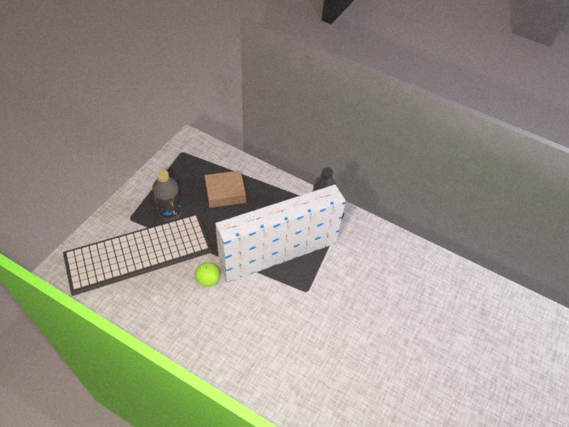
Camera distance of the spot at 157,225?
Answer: 1.41m
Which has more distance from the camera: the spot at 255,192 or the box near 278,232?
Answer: the spot at 255,192
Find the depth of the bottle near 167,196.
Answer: 1.36m
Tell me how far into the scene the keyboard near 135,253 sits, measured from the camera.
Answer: 1.35m
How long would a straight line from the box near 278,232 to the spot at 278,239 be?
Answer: 0.03m
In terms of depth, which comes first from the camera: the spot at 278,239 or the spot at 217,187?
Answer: the spot at 278,239
